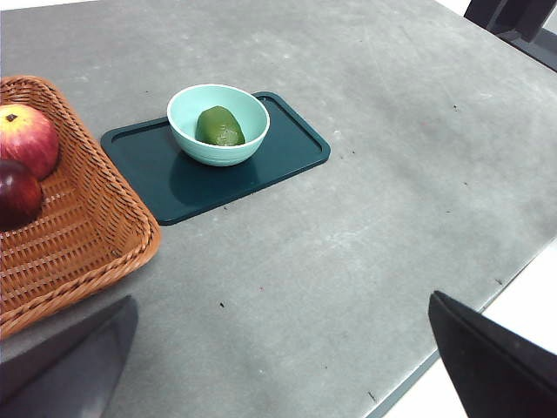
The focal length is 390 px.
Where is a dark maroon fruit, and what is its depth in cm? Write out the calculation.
Pixel: (17, 194)
Edges: (21, 164), (21, 225)
Size in pixels = 225 - 164 = 61 px
Physical size ≈ 5.8 cm
Depth = focal length · physical size / size in pixels = 390 · 5.8 / 61 = 37.1 cm
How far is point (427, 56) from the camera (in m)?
0.811
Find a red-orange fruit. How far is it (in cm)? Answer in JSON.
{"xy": [26, 140], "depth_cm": 38.1}
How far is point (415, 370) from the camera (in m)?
0.375
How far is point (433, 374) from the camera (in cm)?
37.5
